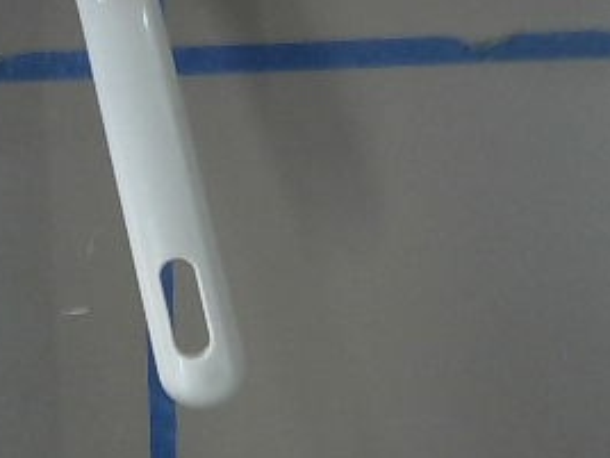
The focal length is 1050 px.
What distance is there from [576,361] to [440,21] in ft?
0.463

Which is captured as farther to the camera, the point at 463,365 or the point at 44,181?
the point at 463,365

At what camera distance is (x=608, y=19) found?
1.218ft

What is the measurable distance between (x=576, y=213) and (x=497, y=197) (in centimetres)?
3.0

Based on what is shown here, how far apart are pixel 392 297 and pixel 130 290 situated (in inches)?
3.76

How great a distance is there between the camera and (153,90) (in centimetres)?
28.7

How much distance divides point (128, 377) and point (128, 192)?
0.120 metres

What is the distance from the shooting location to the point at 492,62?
0.370m

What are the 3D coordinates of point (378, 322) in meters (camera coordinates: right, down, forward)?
(0.027, 0.034, 0.396)

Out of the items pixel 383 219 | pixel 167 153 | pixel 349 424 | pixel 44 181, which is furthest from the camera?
pixel 349 424

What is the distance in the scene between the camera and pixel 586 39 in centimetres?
37.2

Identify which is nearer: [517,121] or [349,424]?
[517,121]

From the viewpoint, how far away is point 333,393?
0.403 metres

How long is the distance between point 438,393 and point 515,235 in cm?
6.7

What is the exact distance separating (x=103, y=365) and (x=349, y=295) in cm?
9.3

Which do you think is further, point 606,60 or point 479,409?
point 479,409

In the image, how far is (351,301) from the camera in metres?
0.392

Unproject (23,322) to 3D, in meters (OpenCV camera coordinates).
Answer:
(-0.101, 0.034, 0.376)

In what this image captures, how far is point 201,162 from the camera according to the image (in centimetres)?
36.6

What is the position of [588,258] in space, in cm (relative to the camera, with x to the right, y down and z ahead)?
(10.3, 1.0, 40.0)

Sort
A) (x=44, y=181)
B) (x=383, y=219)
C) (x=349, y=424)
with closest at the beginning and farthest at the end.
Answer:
1. (x=44, y=181)
2. (x=383, y=219)
3. (x=349, y=424)

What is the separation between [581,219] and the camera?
1.294ft

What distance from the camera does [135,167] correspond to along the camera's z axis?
28.7cm
